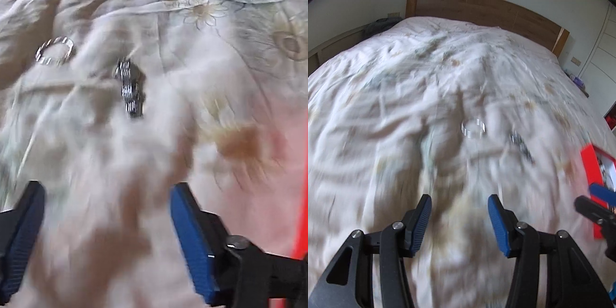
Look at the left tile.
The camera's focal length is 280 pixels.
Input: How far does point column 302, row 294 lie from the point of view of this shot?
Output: 64mm
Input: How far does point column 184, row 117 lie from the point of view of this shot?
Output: 230mm
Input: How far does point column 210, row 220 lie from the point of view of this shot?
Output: 94mm
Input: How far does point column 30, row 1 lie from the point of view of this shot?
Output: 271mm
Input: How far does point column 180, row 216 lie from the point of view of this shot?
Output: 108mm
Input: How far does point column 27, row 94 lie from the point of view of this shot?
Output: 239mm
